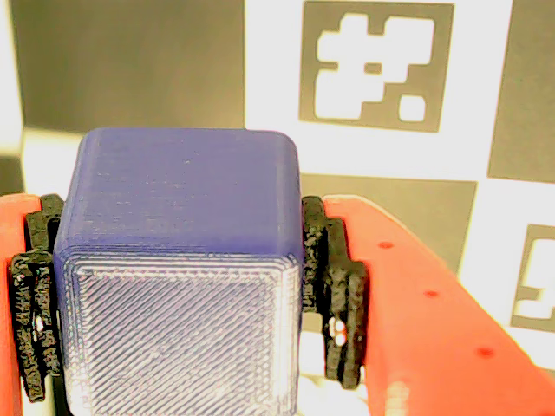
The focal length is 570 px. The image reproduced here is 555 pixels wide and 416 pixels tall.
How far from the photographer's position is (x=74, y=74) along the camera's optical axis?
0.943 feet

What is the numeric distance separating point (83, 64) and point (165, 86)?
45 mm

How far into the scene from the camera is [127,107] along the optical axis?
0.956ft

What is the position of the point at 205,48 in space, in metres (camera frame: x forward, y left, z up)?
(0.274, 0.044, 0.076)

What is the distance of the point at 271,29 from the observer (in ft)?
0.871

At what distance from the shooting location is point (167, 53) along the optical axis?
277mm

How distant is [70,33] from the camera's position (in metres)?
0.279

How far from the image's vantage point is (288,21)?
0.862ft

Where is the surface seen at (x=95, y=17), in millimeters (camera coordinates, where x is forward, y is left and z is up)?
(274, 100, 93)

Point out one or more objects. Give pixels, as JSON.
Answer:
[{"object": "blue cube", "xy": [183, 217]}]

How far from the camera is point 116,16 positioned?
272mm

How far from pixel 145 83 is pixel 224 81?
4.2 cm

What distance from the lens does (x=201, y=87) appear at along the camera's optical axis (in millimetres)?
282
